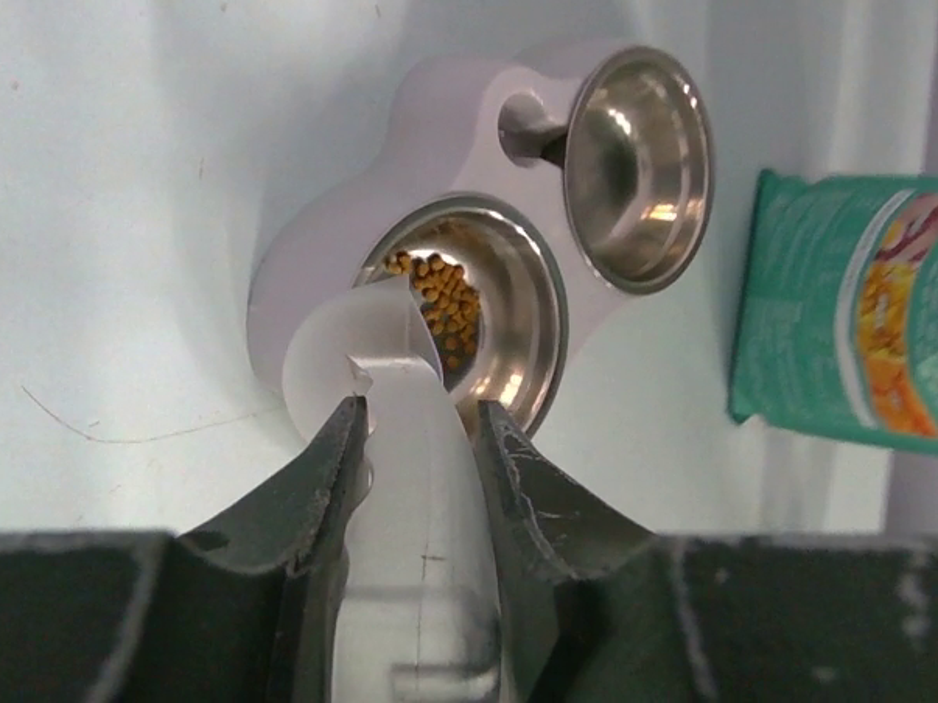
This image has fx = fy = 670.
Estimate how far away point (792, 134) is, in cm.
56.4
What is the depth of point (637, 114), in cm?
39.9
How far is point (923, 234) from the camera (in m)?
0.417
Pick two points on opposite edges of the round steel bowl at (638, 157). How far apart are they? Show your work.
True size ≈ 13.2 cm
Edges: (637, 47), (637, 293)
Size in the image = 293 - 47 = 246 px
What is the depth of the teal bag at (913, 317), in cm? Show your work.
True size ≈ 17.5 cm
Edges: (910, 450), (917, 178)
Size in the image = √((917 - 910)² + (450 - 178)²) = 272 px
Distance = focal length × true size / size in the image = 670 × 17.5 / 272 = 43.1 cm
